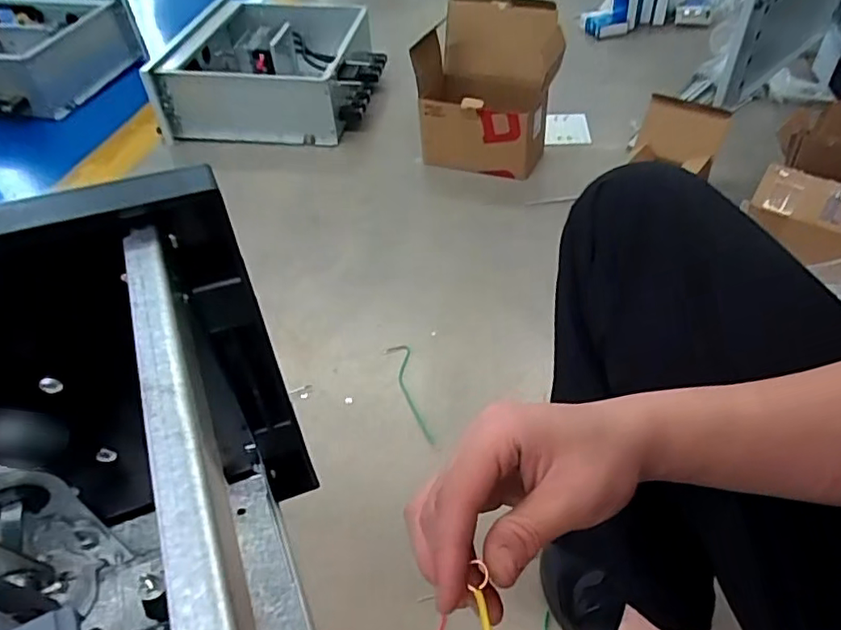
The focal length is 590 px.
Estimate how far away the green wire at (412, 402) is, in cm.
100.9
